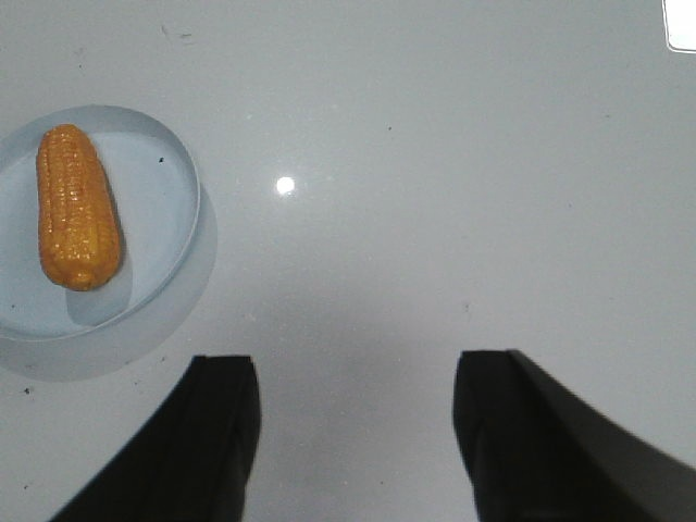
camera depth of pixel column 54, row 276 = 0.34 m
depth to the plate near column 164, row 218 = 0.39 m
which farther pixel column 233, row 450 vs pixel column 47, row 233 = pixel column 47, row 233
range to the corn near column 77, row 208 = 0.35 m
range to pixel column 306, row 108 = 0.43 m
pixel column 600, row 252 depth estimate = 0.36 m
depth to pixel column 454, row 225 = 0.38 m
